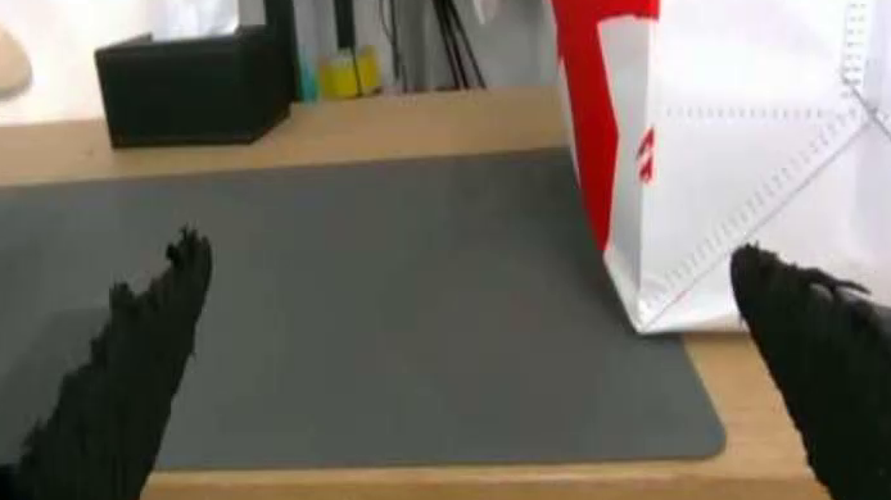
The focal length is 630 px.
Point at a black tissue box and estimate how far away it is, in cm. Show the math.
Pixel: (213, 89)
Edge pixels: (102, 98), (293, 80)
Size in the image = sqrt((293 - 102)**2 + (98 - 80)**2) = 192 px
Real size ~ 23.8 cm
Depth = focal length * real size / size in the image = 630 * 23.8 / 192 = 78.1 cm
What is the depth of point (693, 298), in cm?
34.8
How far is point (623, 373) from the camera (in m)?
0.347
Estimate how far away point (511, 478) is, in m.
0.299
